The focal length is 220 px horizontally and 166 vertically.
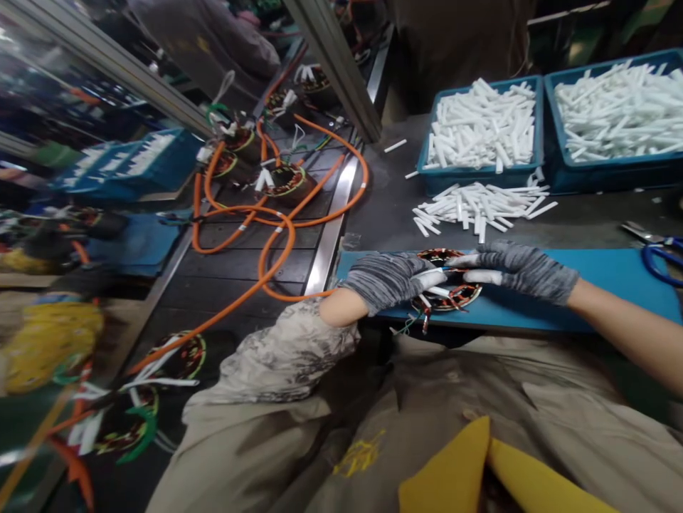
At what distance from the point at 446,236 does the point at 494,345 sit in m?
0.295

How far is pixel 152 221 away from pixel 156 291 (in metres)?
0.352

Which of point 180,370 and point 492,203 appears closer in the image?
point 492,203

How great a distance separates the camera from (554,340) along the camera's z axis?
331 mm

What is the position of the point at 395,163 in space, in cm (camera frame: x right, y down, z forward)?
(13.3, -30.3, 53.7)

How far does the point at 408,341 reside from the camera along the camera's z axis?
0.481 m

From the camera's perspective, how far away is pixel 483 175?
0.319 meters

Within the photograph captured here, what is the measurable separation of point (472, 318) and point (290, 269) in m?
0.398

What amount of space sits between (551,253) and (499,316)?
0.531 ft

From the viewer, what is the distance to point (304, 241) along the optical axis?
560 millimetres

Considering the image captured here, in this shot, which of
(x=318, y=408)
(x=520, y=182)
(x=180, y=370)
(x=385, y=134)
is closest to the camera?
(x=318, y=408)

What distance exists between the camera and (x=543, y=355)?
0.311m

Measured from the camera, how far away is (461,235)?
372 millimetres

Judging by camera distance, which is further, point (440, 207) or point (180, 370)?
point (180, 370)

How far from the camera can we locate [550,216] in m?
0.312

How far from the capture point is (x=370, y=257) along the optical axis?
0.268 m

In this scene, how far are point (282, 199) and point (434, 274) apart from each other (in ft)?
1.694

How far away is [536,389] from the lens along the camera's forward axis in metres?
0.203

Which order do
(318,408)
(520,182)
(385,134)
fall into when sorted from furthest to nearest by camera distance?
(385,134), (520,182), (318,408)

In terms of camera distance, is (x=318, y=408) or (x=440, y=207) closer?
(x=318, y=408)

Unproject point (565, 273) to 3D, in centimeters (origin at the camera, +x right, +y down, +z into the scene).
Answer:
(22.9, 2.3, 18.3)

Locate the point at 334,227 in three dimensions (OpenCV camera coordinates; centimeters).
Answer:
(-1.2, -8.6, 52.8)

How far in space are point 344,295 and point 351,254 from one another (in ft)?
0.736
